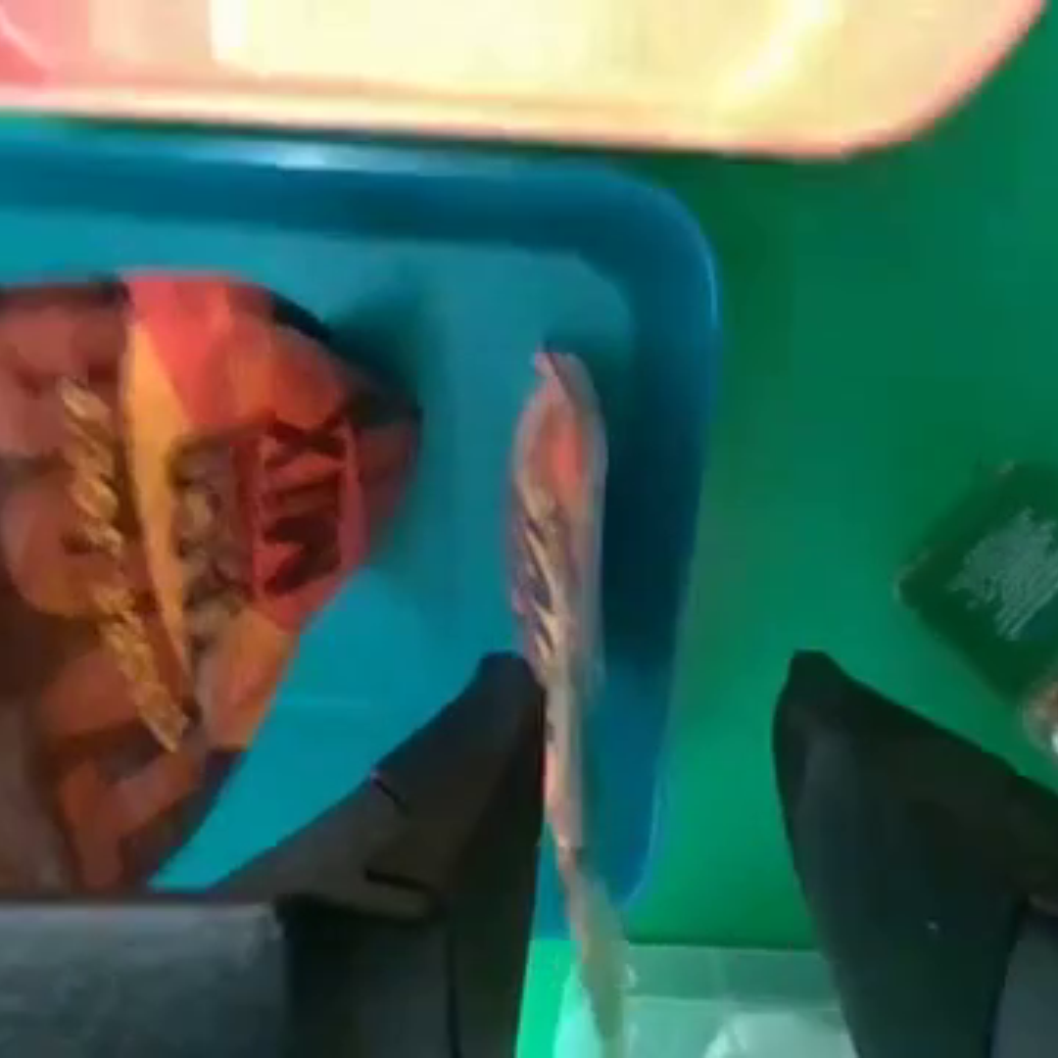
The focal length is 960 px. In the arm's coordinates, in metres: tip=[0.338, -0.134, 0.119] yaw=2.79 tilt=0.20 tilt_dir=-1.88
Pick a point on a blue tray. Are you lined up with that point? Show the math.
Blue tray: at (462, 260)
Going straight down, the gripper lands at: (617, 551)
Error right in the picture ≈ -0.033 m
Error up in the picture ≈ 0.064 m
Picture right, in the arm's axes = (cos(yaw), sin(yaw)) = (cos(2.79), sin(2.79)) = (-0.939, 0.344)
Picture up, in the arm's axes = (-sin(yaw), cos(yaw)) = (-0.344, -0.939)
Move = error right * picture right + error up * picture up = -0.033 * (-0.939, 0.344) + 0.064 * (-0.344, -0.939) = (0.009, -0.071) m
Goal = tip + move = (0.338, -0.134) + (0.009, -0.071) = (0.347, -0.205) m
Length of the move = sqrt(0.009^2 + (-0.071)^2) = 0.072 m
Lined up (within 0.02 m)? 0.072 >= 0.02, so no
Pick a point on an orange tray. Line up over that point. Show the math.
Orange tray: at (730, 74)
Going straight down, the gripper lands at: (617, 551)
Error right in the picture ≈ 0.022 m
Error up in the picture ≈ 0.100 m
Picture right, in the arm's axes = (cos(yaw), sin(yaw)) = (cos(2.79), sin(2.79)) = (-0.939, 0.344)
Picture up, in the arm's axes = (-sin(yaw), cos(yaw)) = (-0.344, -0.939)
Move = error right * picture right + error up * picture up = 0.022 * (-0.939, 0.344) + 0.100 * (-0.344, -0.939) = (-0.055, -0.086) m
Goal = tip + move = (0.338, -0.134) + (-0.055, -0.086) = (0.283, -0.220) m
Length of the move = sqrt((-0.055)^2 + (-0.086)^2) = 0.102 m
Already lined up (within 0.02 m)? 0.102 >= 0.02, so no
